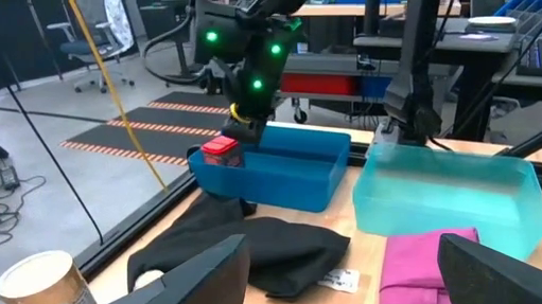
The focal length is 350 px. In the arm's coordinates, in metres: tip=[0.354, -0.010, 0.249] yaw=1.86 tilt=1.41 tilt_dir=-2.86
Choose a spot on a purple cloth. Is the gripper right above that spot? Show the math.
Purple cloth: pixel (413, 294)
Going straight down, the gripper lands: below the image
Gap right in the image: about 0.105 m
Gap up in the image: about 0.193 m
Image right, in the arm's axes = (cos(yaw), sin(yaw)) = (cos(1.86), sin(1.86)) = (-0.285, 0.958)
Image up, in the arm's axes = (-sin(yaw), cos(yaw)) = (-0.958, -0.285)
Move = gap right * image right + gap up * image up = 0.105 * (-0.285, 0.958) + 0.193 * (-0.958, -0.285) = (-0.215, 0.046) m
Target = tip + move = (0.354, -0.010) + (-0.215, 0.046) = (0.139, 0.036) m
Length of the move = sqrt((-0.215)^2 + 0.046^2) = 0.220 m
Lined up (within 0.02 m)? 0.220 >= 0.02, so no
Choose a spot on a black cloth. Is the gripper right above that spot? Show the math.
Black cloth: pixel (297, 250)
Going straight down, the gripper lands: below the image
Gap right in the image: about -0.024 m
Gap up in the image: about 0.242 m
Image right, in the arm's axes = (cos(yaw), sin(yaw)) = (cos(1.86), sin(1.86)) = (-0.285, 0.958)
Image up, in the arm's axes = (-sin(yaw), cos(yaw)) = (-0.958, -0.285)
Move = gap right * image right + gap up * image up = -0.024 * (-0.285, 0.958) + 0.242 * (-0.958, -0.285) = (-0.225, -0.092) m
Target = tip + move = (0.354, -0.010) + (-0.225, -0.092) = (0.129, -0.102) m
Length of the move = sqrt((-0.225)^2 + (-0.092)^2) = 0.243 m
Lined up (within 0.02 m)? 0.243 >= 0.02, so no
